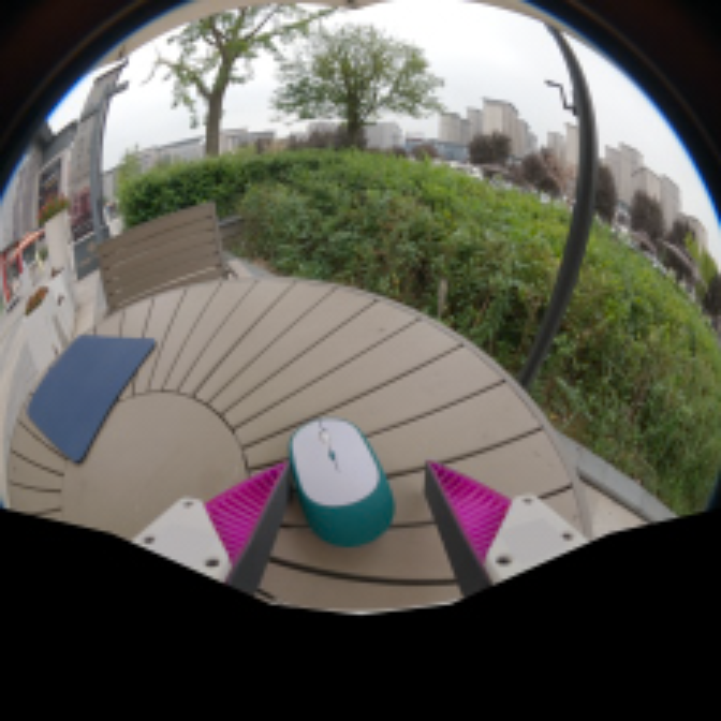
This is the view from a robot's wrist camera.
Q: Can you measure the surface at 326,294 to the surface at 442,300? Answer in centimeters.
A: Roughly 122.6 centimeters
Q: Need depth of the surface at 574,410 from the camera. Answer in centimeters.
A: Roughly 103.1 centimeters
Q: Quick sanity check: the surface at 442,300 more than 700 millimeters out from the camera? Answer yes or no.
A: Yes
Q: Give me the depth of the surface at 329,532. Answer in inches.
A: Roughly 5.6 inches
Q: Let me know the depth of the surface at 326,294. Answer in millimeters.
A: Roughly 407 millimeters
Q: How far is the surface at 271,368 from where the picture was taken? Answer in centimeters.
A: Roughly 28.0 centimeters
